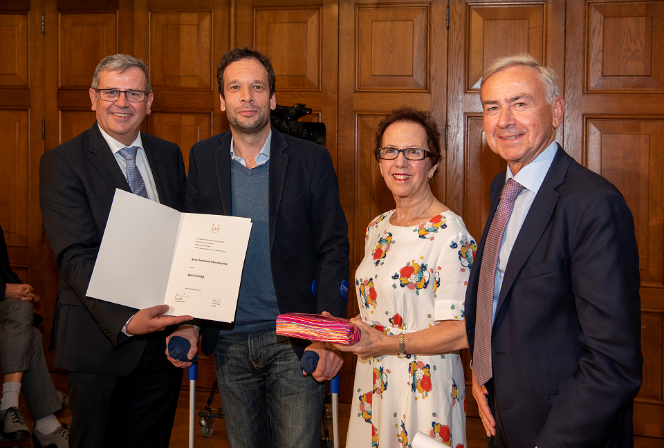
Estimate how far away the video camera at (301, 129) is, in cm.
290.0
